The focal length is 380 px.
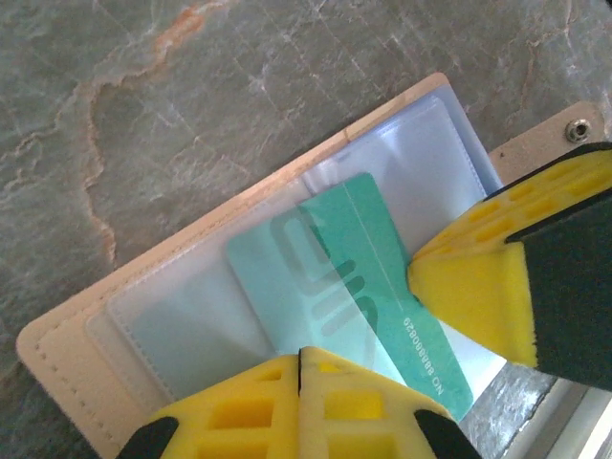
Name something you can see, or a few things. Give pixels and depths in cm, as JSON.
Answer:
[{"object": "teal credit card", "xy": [363, 268], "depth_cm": 11.4}]

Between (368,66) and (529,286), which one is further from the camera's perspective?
(368,66)

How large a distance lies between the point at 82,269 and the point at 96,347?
1.8 cm

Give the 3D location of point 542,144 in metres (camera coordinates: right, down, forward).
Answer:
(0.123, -0.044, 0.190)

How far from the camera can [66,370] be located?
79 mm

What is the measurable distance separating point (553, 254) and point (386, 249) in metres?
0.05

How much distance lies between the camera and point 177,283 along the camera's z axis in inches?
3.60

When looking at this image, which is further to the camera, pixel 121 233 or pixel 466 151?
pixel 466 151

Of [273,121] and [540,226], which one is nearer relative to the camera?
[540,226]

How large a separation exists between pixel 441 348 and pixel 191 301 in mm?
82

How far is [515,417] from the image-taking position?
0.15 m

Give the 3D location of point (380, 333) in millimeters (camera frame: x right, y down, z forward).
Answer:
(24, 31, 113)

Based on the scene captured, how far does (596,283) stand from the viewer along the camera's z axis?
0.08 m

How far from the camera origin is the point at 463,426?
13.2 centimetres

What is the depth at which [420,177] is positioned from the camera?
13.4 cm

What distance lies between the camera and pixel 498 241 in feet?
0.31

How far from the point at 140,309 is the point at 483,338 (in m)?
0.09

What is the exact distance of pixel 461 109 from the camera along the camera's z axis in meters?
0.15
